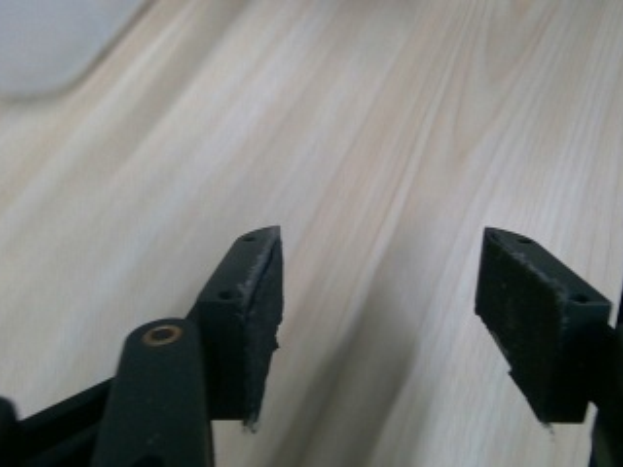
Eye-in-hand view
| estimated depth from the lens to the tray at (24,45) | 15.2 cm |
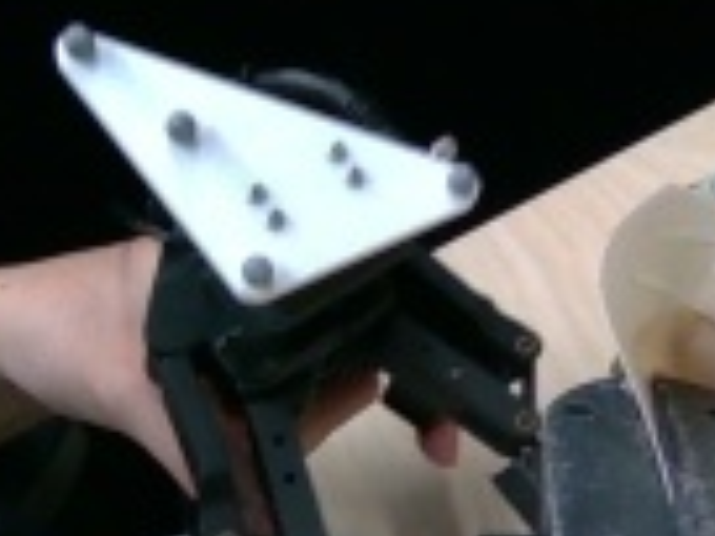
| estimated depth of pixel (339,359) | 31.3 cm |
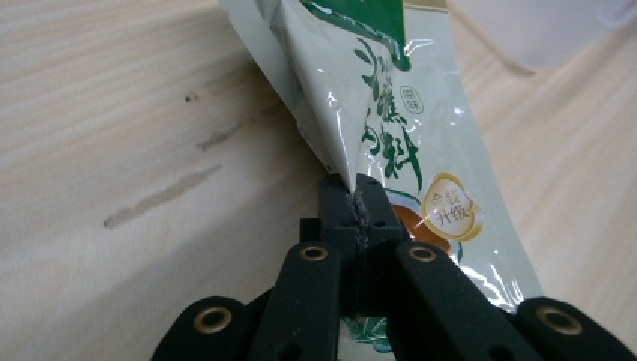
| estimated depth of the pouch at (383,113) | 14.9 cm |
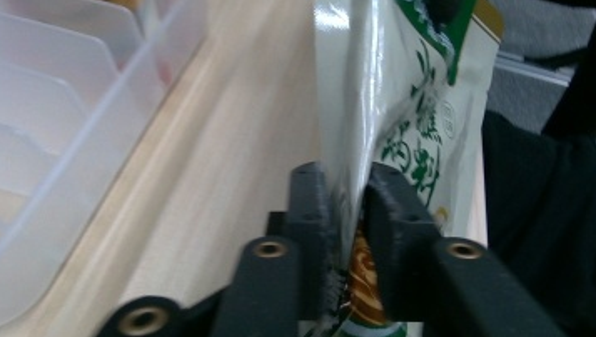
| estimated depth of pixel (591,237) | 24.5 cm |
